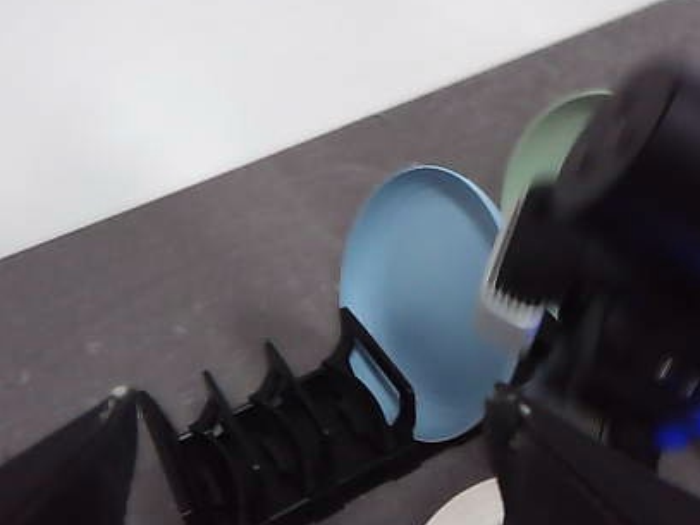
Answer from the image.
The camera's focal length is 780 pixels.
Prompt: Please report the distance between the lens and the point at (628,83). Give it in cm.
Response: Around 27.6 cm.

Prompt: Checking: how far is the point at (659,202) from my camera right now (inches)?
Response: Around 9.7 in.

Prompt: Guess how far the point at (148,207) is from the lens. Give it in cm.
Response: Around 89.2 cm.

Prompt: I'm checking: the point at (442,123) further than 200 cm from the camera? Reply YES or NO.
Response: NO.

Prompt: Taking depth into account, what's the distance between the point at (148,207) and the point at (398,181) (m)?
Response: Around 0.398 m.

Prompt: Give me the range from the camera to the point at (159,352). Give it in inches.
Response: Around 28.0 in.

